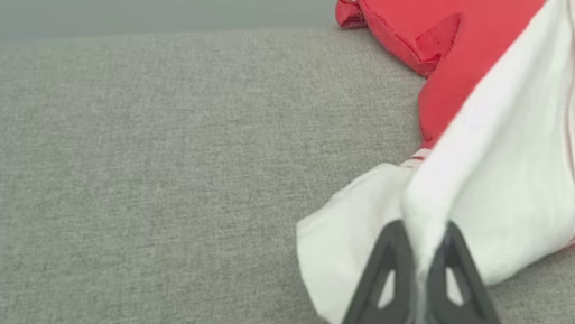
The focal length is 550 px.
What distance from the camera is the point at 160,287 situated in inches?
7.57

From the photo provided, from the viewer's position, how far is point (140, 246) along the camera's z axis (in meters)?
0.205

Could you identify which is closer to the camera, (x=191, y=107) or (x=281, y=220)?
(x=281, y=220)

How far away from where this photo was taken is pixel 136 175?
232 millimetres

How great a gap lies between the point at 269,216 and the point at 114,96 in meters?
0.109

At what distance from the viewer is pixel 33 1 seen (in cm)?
55.8

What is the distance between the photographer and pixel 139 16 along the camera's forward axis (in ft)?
1.862

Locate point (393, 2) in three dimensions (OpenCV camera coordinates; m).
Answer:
(0.060, -0.090, 0.307)

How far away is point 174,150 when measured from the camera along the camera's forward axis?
242 millimetres

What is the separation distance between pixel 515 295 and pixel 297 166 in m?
0.101

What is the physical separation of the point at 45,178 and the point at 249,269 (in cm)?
9.5

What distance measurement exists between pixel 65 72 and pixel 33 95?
2.3 cm

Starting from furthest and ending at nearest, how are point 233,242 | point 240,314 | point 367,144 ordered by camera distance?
point 367,144 → point 233,242 → point 240,314

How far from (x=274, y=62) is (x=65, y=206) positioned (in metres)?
0.126

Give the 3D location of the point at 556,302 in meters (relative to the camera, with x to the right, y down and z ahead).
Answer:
(0.093, 0.049, 0.175)

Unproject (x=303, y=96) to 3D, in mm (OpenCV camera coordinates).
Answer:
(8, -31, 267)

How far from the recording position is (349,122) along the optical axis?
250 millimetres

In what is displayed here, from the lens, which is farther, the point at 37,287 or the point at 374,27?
the point at 374,27

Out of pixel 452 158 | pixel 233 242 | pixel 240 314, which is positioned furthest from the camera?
pixel 233 242

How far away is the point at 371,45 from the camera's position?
0.309 meters

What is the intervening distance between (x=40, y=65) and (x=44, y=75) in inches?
0.46

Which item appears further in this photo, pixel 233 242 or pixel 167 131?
pixel 167 131

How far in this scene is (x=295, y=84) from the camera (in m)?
0.276
